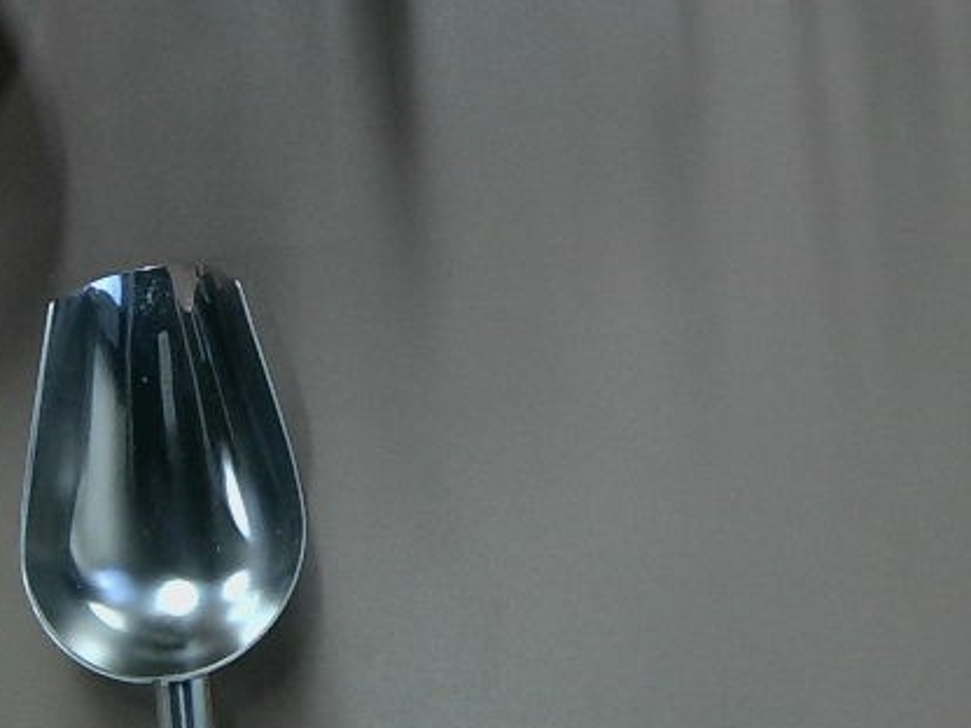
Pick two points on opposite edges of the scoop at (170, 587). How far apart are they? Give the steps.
True size ~ 8.9 cm
Opposite edges: (24, 578), (287, 595)
Apparent size = sqrt((287 - 24)**2 + (595 - 578)**2) = 264 px
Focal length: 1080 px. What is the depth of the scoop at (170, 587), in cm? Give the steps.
Depth = focal length * true size / apparent size = 1080 * 8.9 / 264 = 36.4 cm
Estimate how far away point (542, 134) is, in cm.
41.0
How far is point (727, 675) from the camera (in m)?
0.40
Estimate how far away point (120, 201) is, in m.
0.41
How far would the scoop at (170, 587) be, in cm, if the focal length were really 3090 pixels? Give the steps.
Depth = focal length * true size / apparent size = 3090 * 8.9 / 264 = 104.2 cm
